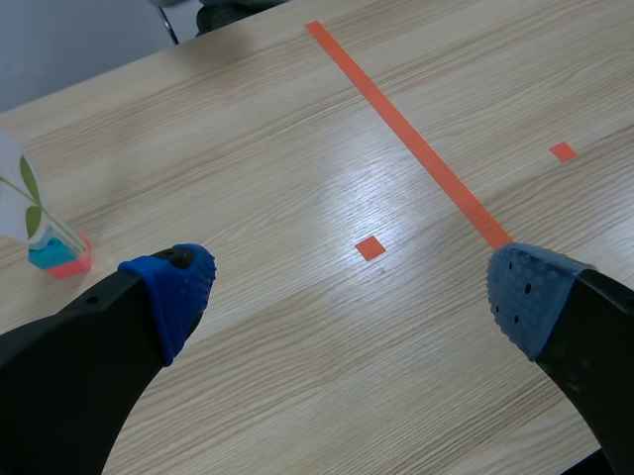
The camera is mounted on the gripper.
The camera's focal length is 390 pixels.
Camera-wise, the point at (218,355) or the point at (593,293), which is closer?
point at (593,293)
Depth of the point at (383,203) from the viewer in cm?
36.7
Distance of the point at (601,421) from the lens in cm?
8.0
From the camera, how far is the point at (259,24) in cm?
50.9
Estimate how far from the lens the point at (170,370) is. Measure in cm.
31.5
